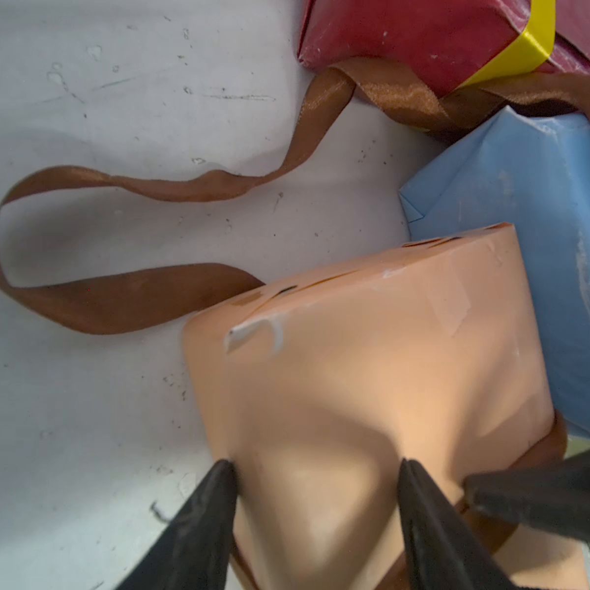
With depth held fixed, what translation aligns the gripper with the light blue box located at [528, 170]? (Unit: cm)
right by 8.0 and up by 6.9
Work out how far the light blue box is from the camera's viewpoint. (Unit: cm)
12.9
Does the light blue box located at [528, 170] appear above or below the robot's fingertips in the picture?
above
